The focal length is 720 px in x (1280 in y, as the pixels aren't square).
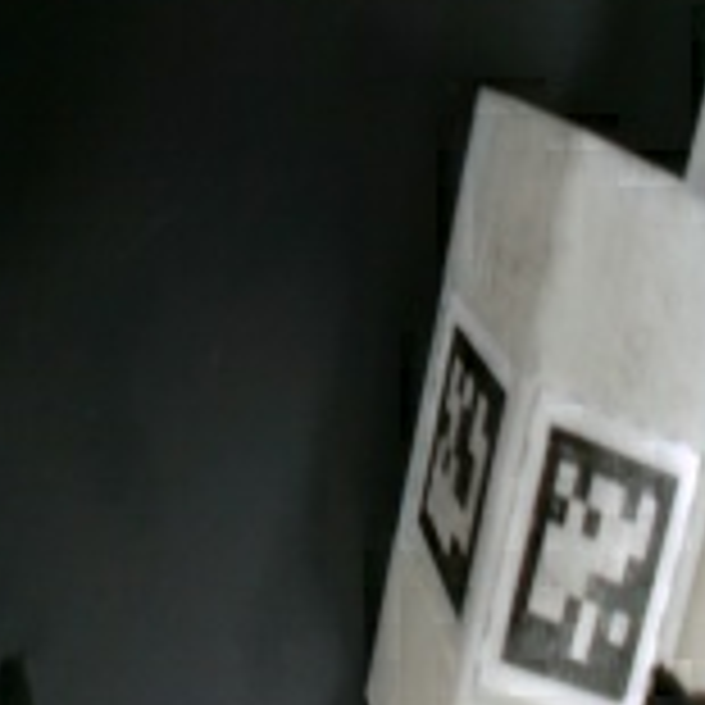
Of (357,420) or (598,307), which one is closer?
(598,307)

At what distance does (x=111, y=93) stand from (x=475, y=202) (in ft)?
0.183

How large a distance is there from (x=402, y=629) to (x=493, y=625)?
2.3 centimetres

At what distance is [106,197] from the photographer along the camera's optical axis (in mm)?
107

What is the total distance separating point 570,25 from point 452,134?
21 millimetres

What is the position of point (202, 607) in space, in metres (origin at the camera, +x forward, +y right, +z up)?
(0.120, -0.025, -0.024)

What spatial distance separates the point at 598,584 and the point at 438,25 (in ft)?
0.170

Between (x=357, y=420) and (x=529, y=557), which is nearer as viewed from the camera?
(x=529, y=557)

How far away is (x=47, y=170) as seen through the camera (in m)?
0.104

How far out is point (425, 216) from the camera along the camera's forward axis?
4.62 inches

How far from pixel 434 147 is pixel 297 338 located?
0.091 feet

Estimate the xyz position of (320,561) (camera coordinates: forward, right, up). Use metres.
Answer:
(0.123, -0.005, -0.020)

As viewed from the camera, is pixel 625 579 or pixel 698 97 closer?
pixel 625 579

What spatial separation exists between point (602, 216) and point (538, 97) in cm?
3.0

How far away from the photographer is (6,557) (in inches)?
4.40

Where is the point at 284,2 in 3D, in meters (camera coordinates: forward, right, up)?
(0.108, -0.010, 0.030)

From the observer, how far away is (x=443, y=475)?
0.111m

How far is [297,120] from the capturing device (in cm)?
11.1

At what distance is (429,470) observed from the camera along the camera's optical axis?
0.116 metres

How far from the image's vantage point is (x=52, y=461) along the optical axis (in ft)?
0.364

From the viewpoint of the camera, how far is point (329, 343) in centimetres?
11.7
